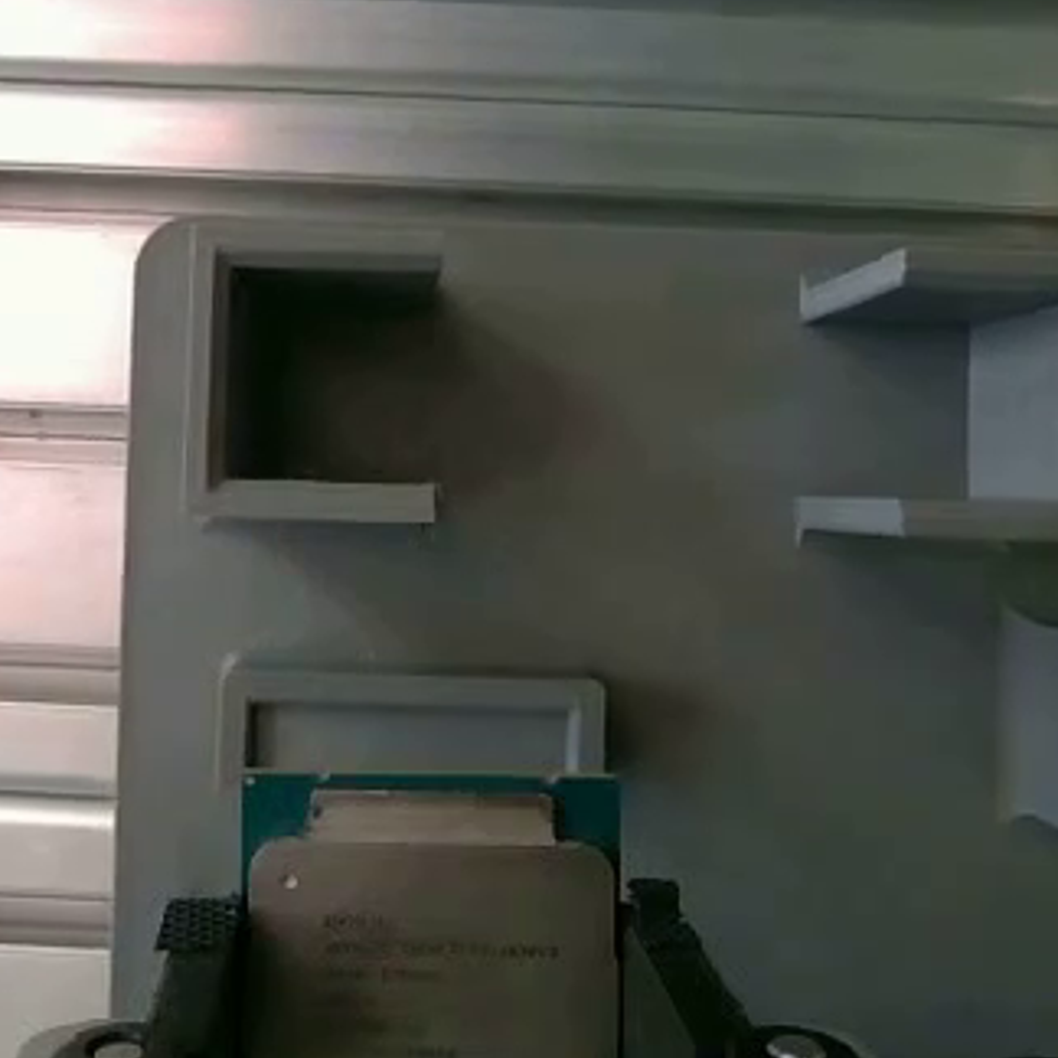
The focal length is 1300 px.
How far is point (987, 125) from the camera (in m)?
0.217
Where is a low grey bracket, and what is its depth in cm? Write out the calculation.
Location: (1056, 328)
Opposite edges: (972, 540), (976, 256)
Apparent span = √((976 − 972)² + (540 − 256)²) = 284 px
True span ≈ 3.8 cm
Distance = focal length × true span ÷ apparent span = 1300 × 3.8 ÷ 284 = 17.4 cm
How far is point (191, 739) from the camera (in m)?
0.205
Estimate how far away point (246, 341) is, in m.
0.188
